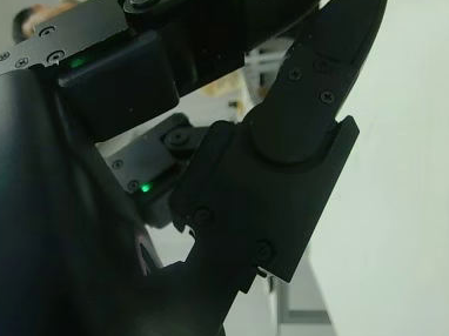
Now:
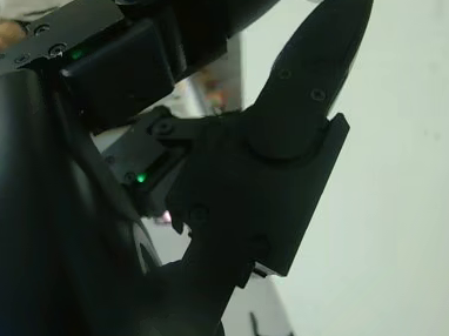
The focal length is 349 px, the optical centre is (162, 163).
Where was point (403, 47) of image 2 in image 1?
out of view
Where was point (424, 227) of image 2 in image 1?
out of view
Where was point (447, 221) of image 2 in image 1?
out of view
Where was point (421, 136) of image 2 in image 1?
out of view
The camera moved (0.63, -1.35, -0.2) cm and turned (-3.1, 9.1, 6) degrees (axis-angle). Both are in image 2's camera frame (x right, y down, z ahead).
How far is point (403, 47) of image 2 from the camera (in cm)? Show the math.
In image 1: out of view, so can't triangulate
Depth by eye ≈ 22.0 cm
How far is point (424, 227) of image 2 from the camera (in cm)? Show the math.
In image 1: out of view, so can't triangulate
Depth by eye ≈ 23.5 cm
